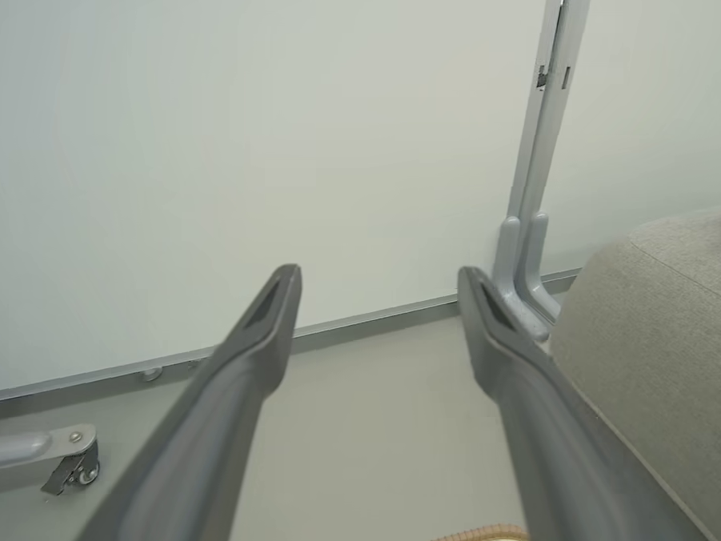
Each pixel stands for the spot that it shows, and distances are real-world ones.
Find the distance between pixel (x=508, y=113) and pixel (x=316, y=66). Reply in plain English. Around 0.316 m, point to point.
Which is at less depth: pixel (x=606, y=385) or pixel (x=354, y=358)? Reply in plain English. Pretty sure it's pixel (x=606, y=385).
Of pixel (x=544, y=396) and pixel (x=475, y=222), which is a longer way from the camera? Reply in plain English. That would be pixel (x=475, y=222).
Which lies at the greater depth: pixel (x=508, y=113) or pixel (x=316, y=66)? Reply in plain English. Pixel (x=508, y=113) is more distant.
What distance separates pixel (x=454, y=146) from the camera? Reply in plain English. That's 0.612 m.
